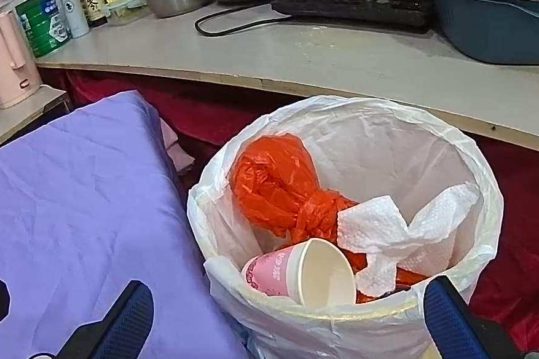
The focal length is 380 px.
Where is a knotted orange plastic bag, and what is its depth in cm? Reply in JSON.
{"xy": [279, 193], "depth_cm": 33.0}
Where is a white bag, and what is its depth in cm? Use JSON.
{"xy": [367, 146], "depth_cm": 40.9}
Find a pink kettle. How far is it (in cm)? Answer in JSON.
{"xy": [12, 74], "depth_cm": 76.6}
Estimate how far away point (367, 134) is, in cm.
40.1
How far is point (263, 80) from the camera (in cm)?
46.2
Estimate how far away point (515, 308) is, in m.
0.584
